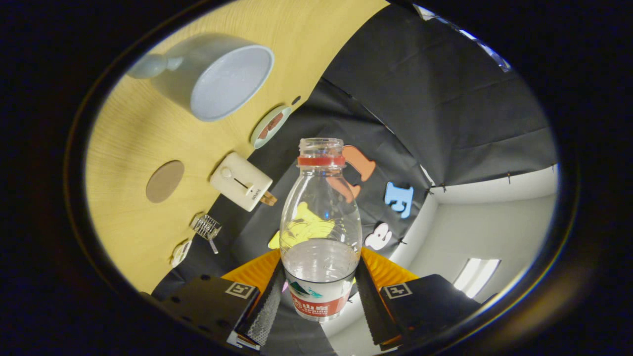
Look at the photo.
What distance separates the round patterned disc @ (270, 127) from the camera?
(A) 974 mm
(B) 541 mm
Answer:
B
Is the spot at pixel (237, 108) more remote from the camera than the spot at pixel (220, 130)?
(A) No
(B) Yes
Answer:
A
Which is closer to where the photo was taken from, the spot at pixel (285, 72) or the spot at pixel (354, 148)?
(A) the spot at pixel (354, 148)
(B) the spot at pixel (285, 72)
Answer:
B
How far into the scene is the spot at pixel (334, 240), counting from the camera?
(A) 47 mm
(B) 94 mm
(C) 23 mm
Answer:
B
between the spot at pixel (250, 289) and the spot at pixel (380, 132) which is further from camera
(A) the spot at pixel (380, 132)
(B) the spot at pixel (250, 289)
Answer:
A
